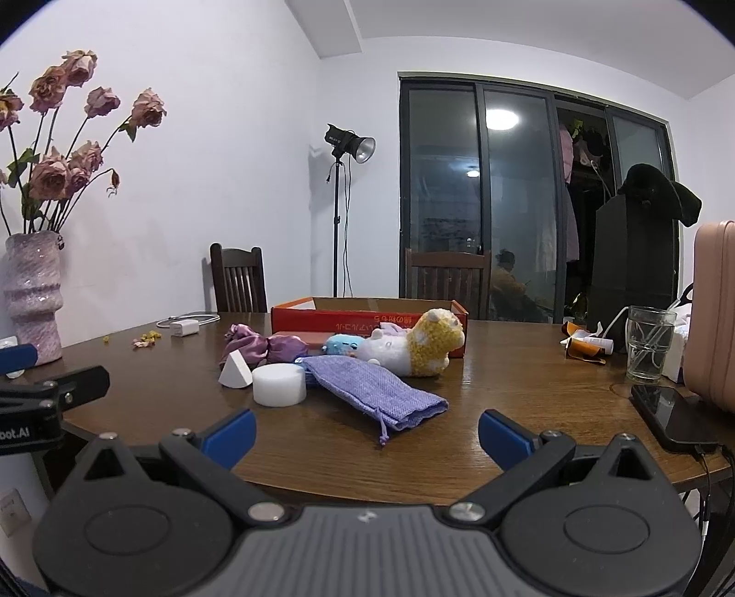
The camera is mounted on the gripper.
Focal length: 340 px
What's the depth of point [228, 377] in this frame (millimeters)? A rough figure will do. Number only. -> 383
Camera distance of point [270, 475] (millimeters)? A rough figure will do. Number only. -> 220
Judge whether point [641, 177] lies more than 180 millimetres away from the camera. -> yep
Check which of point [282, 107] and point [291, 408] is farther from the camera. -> point [282, 107]
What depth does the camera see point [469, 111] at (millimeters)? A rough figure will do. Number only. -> 2037
